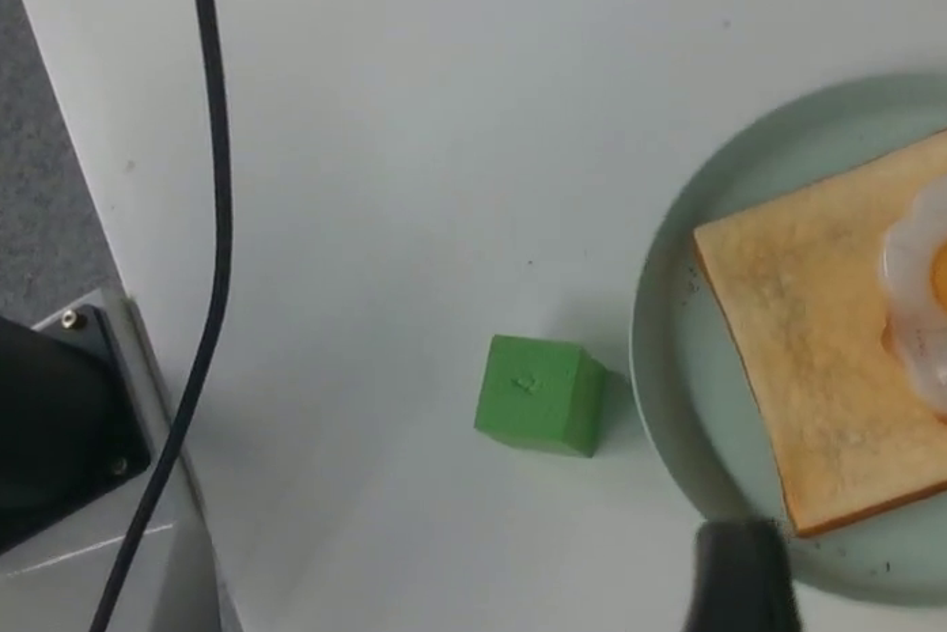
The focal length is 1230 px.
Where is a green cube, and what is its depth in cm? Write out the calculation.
Pixel: (540, 394)
Edge pixels: (536, 452), (553, 342)
Apparent span = √((553 − 536)² + (452 − 342)²) = 111 px
Physical span ≈ 3.9 cm
Distance = focal length × physical span ÷ apparent span = 1230 × 3.9 ÷ 111 = 43.2 cm
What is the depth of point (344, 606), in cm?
46.4
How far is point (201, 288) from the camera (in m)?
0.527
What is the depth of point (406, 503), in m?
0.468
